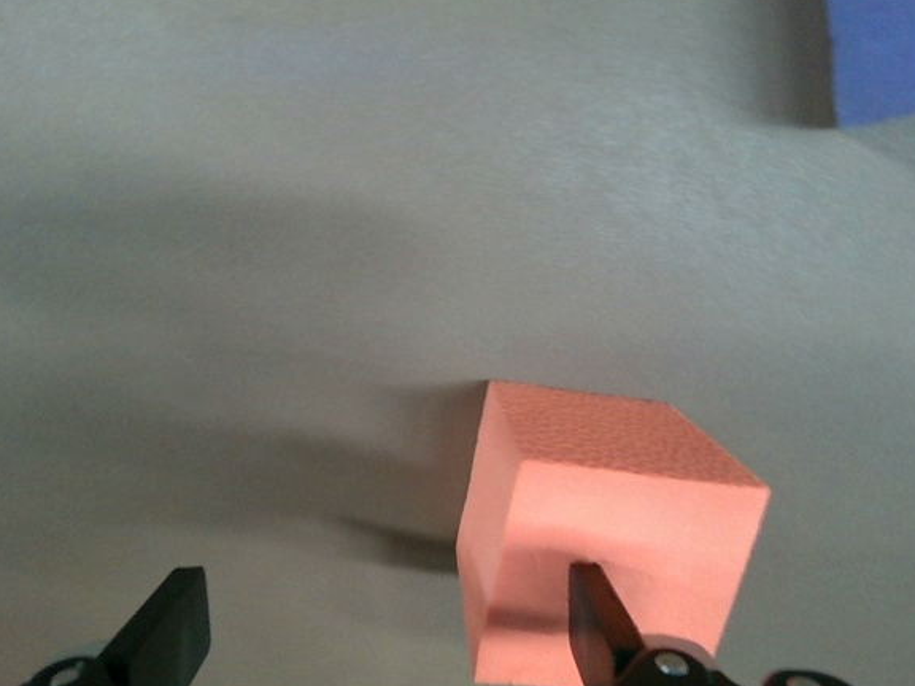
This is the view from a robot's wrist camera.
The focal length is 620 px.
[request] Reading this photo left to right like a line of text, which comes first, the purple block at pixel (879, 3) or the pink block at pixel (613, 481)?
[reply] The pink block.
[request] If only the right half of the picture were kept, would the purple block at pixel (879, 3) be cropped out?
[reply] No.
